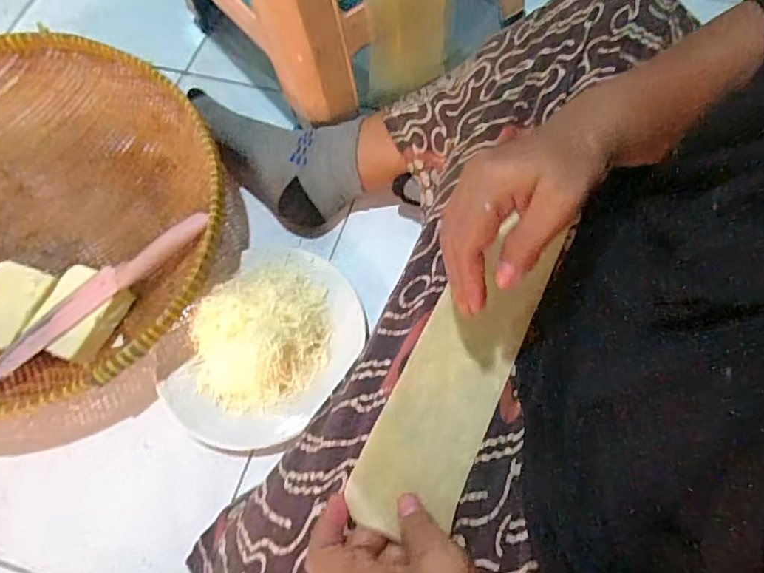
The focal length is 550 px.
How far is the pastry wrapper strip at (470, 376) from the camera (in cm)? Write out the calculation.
Opposite edges: (514, 212), (385, 536)
Actual size ≈ 23.5 cm
Apparent size = sqrt((514 - 385)^2 + (536 - 212)^2) = 349 px
Distance = focal length * actual size / apparent size = 550 * 23.5 / 349 = 37.0 cm
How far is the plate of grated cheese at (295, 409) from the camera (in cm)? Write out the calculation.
Opposite edges: (328, 261), (208, 446)
Actual size ≈ 23.2 cm
Apparent size = sqrt((328 - 208)^2 + (446 - 261)^2) = 221 px
Distance = focal length * actual size / apparent size = 550 * 23.2 / 221 = 57.7 cm
